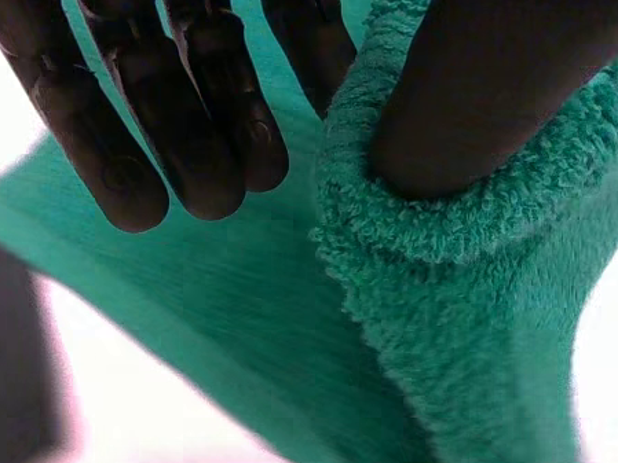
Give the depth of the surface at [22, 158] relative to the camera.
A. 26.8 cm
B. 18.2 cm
A. 26.8 cm
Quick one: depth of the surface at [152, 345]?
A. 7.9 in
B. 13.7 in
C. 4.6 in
A. 7.9 in
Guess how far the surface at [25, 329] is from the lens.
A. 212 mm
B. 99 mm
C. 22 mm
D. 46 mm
A. 212 mm
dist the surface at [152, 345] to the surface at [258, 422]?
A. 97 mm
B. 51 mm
B. 51 mm
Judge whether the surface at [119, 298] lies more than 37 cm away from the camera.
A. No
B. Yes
A. No
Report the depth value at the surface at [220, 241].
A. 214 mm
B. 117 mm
A. 214 mm
